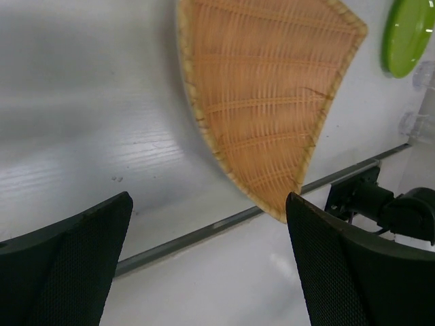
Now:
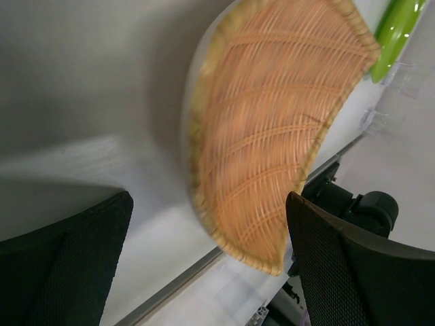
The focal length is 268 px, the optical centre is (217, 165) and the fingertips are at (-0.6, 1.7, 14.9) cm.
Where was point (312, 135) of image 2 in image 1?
[317, 107]
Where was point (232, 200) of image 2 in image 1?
[241, 149]
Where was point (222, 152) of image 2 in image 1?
[226, 102]
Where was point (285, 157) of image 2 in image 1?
[293, 125]
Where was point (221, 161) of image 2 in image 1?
[226, 110]
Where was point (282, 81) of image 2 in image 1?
[278, 56]
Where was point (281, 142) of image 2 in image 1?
[287, 111]
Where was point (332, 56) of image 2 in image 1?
[321, 34]
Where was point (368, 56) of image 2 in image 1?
[356, 33]
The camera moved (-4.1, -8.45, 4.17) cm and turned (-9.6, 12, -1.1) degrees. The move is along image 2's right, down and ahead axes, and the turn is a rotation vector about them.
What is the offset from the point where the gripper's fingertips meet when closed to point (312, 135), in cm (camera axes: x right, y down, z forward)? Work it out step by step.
In image 1: (317, 107)
Lens distortion: small
Without the rotation = (317, 107) rotated by (9.6, -12, 1.1) degrees = (262, 64)
Parallax in y = 64 − 135 = -71 px
Pixels from centre = 64 − 165 = -101 px
Depth = (focal length × move down − pixels from centre × move ahead) / parallax = (268 × (-8.45) − (-101) × 4.17) / (-71) = (-2264.6 − (-421.17)) / (-71) = -1843.43 / (-71) = 26.0 cm
Right of the camera = (x − centre x) × depth / focal length = (312 − 217) × 26.0 / 268 = 9.2 cm
Down from the camera = (y − centre y) × depth / focal length = (135 − 165) × 26.0 / 268 = -2.9 cm
Offset = (right, down, depth) − fingertips = (9.2, -2.9, 26.0) − (-0.6, 1.7, 14.9) = (9.8, -4.6, 11.1) cm
Between the fingers? no
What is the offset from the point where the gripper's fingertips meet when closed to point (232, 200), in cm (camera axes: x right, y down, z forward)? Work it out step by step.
In image 1: (241, 149)
Lens distortion: small
Without the rotation = (241, 149) rotated by (9.6, -12, 1.1) degrees = (185, 103)
Parallax in y = 103 − 200 = -97 px
Pixels from centre = 103 − 165 = -62 px
Depth = (focal length × move down − pixels from centre × move ahead) / parallax = (268 × (-8.45) − (-62) × 4.17) / (-97) = (-2264.6 − (-258.54)) / (-97) = -2006.06 / (-97) = 20.7 cm
Right of the camera = (x − centre x) × depth / focal length = (232 − 217) × 20.7 / 268 = 1.2 cm
Down from the camera = (y − centre y) × depth / focal length = (200 − 165) × 20.7 / 268 = 2.7 cm
Offset = (right, down, depth) − fingertips = (1.2, 2.7, 20.7) − (-0.6, 1.7, 14.9) = (1.8, 1.0, 5.8) cm
Between the fingers? no
